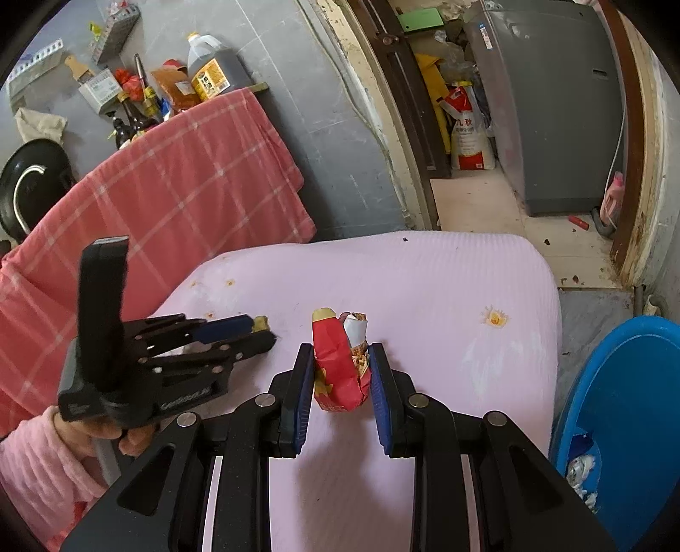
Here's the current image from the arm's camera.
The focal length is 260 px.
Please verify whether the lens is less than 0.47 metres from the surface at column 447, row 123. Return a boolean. False
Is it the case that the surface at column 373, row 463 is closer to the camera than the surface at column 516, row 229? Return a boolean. True
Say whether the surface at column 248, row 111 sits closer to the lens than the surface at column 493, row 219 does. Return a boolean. True
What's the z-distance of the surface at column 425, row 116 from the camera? 1.045 metres.
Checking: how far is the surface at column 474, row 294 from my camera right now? 0.145 metres.
